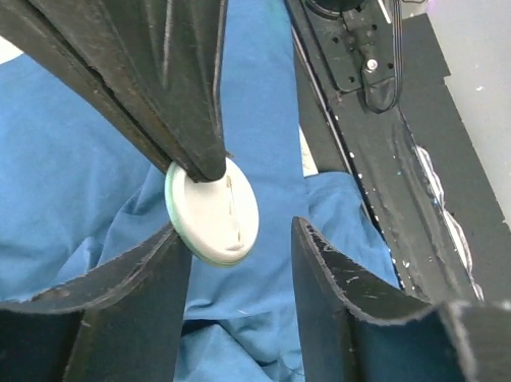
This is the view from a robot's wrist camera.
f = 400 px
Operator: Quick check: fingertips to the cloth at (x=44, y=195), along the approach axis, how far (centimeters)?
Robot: 12.2 centimeters
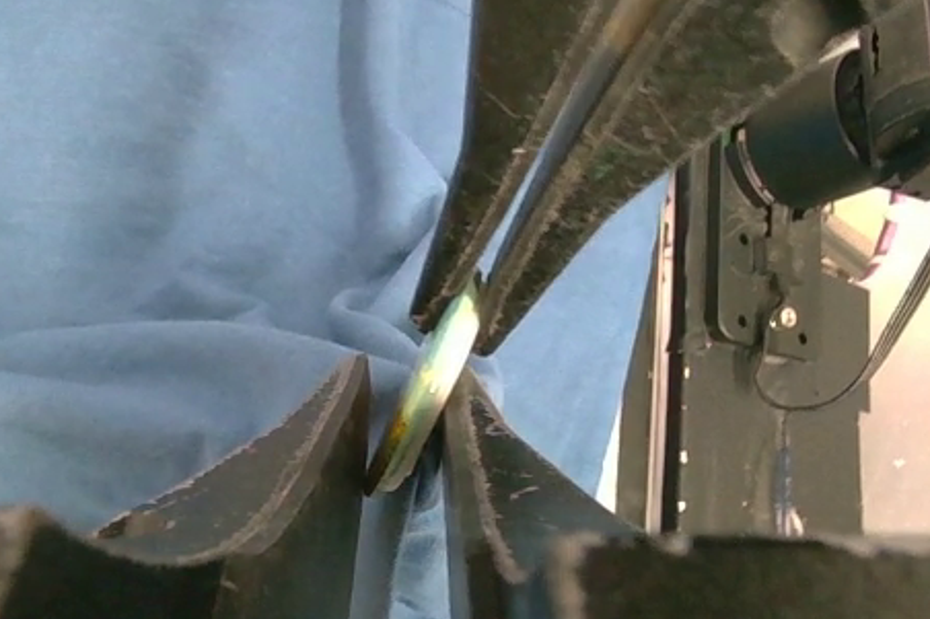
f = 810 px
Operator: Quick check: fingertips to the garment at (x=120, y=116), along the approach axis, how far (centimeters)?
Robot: 13.1 centimeters
